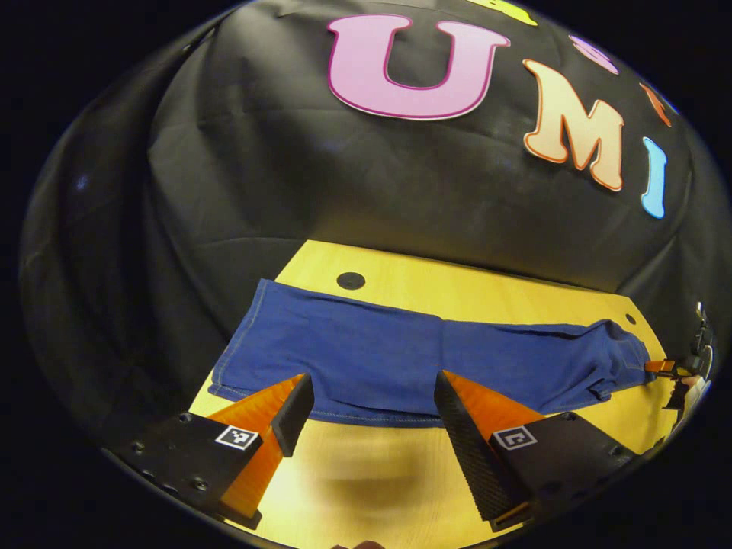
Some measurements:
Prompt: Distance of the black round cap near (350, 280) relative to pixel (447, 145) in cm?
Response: 30.9 centimeters

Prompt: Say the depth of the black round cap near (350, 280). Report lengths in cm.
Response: 42.9 centimeters

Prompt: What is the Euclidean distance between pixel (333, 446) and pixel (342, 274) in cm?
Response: 32.2 centimeters

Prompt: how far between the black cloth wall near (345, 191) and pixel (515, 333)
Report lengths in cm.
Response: 40.2 centimeters

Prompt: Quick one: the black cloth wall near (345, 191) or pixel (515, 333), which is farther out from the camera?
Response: the black cloth wall near (345, 191)

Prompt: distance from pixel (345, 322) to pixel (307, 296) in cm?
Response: 7.8 centimeters

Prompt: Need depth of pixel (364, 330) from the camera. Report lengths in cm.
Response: 33.9 centimeters

